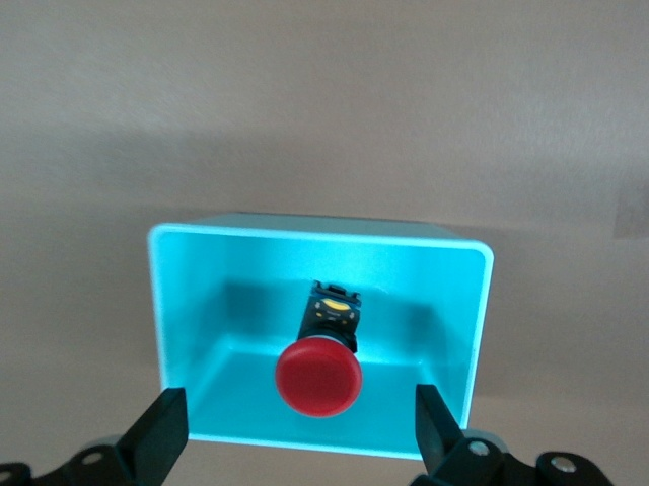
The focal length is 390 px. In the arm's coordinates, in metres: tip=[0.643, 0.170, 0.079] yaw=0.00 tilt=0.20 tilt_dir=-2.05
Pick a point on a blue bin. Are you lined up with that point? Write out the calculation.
Blue bin: pixel (478, 303)
Where the gripper would land: (305, 384)
Offset right in the image ≈ 0.074 m
Offset up in the image ≈ 0.035 m
Image right, in the arm's axes = (cos(yaw), sin(yaw)) = (cos(0.00), sin(0.00)) = (1.000, 0.000)
Image up, in the arm's axes = (-sin(yaw), cos(yaw)) = (0.000, 1.000)
Move = offset right * image right + offset up * image up = 0.074 * (1.000, 0.000) + 0.035 * (0.000, 1.000) = (0.074, 0.035) m
New position = tip + move = (0.643, 0.170) + (0.074, 0.035) = (0.717, 0.205) m
Distance to move = sqrt(0.074^2 + 0.035^2) = 0.082 m
Lined up (within 0.02 m)? 0.082 >= 0.02, so no
